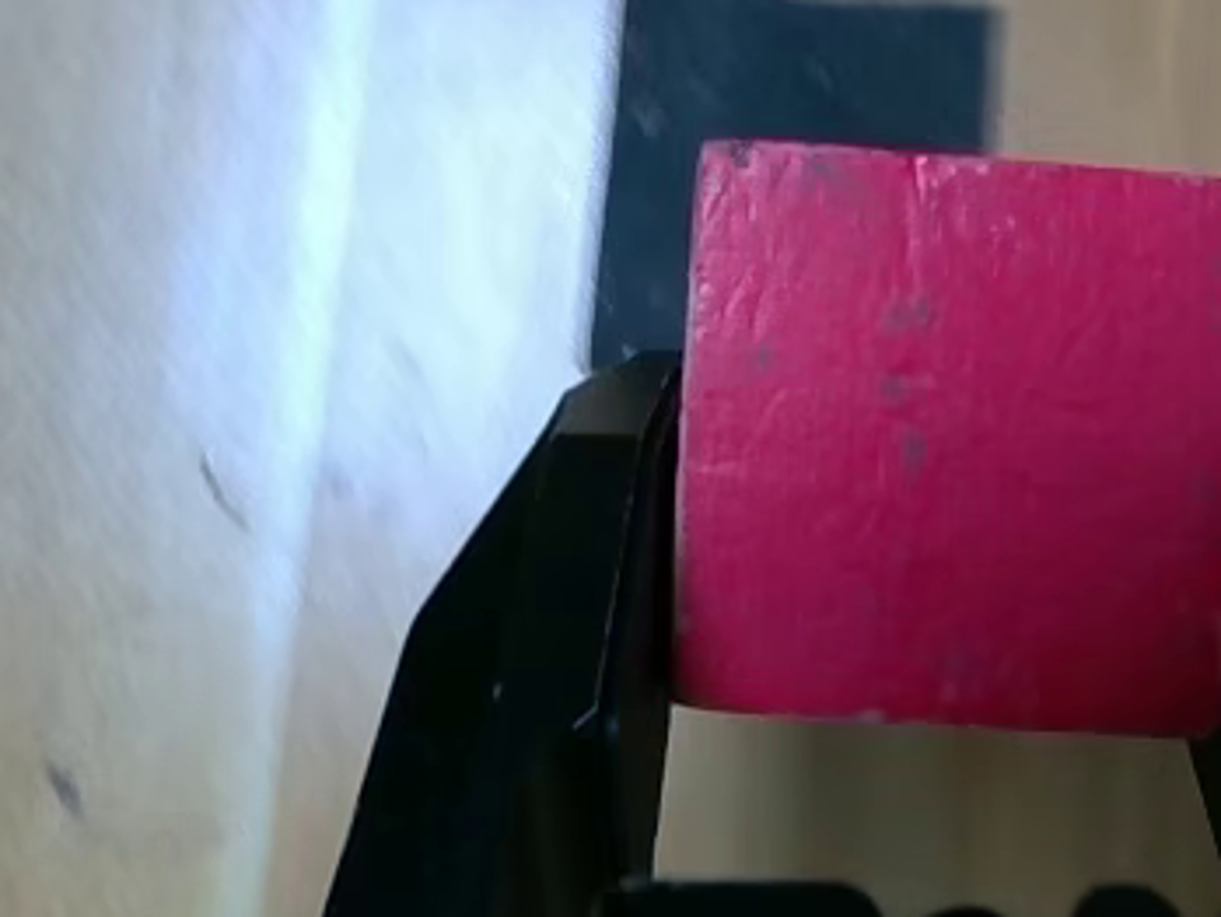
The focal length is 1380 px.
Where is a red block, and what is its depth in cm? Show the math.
Location: (967, 369)
Endpoints: (944, 722), (980, 159)
Apparent size = √((980 − 944)² + (722 − 159)²) = 564 px
Physical size ≈ 3.9 cm
Depth = focal length × physical size ÷ apparent size = 1380 × 3.9 ÷ 564 = 9.5 cm
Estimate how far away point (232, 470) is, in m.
0.172
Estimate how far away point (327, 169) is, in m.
0.176
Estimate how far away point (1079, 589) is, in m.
0.096
